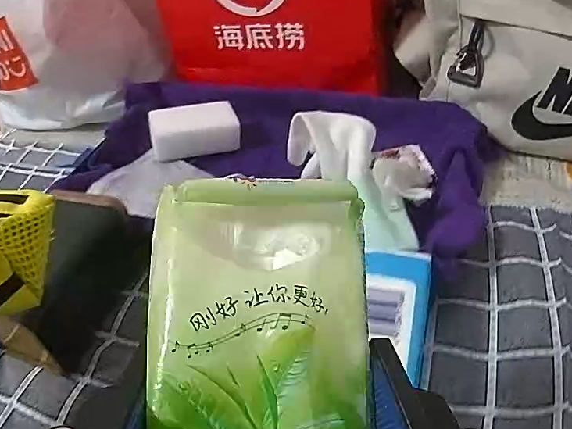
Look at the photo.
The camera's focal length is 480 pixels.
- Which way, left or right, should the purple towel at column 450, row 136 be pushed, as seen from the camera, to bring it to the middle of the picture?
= left
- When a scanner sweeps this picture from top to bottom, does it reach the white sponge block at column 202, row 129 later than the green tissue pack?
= no
